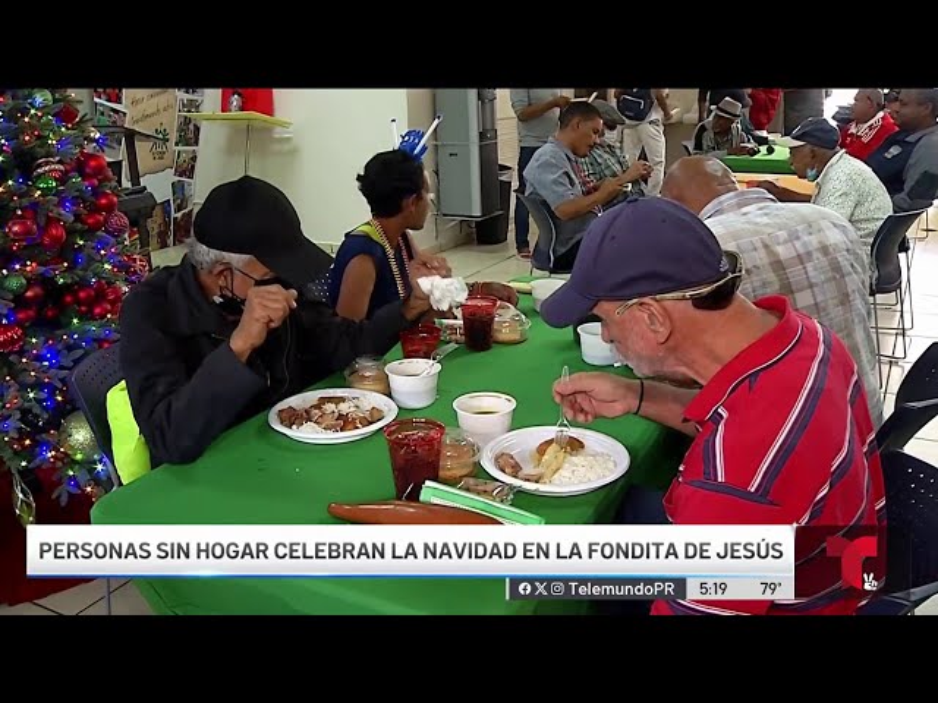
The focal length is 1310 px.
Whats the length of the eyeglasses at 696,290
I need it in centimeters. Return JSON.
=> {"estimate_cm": 20.1}
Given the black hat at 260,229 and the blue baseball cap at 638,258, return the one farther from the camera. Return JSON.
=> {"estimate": "black hat"}
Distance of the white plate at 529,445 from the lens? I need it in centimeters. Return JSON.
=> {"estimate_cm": 217.7}
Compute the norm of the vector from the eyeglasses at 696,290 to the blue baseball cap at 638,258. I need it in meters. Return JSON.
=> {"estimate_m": 0.095}
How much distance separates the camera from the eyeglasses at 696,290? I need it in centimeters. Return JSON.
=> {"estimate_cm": 186.5}
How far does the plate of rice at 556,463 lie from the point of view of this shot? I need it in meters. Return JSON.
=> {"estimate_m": 2.081}
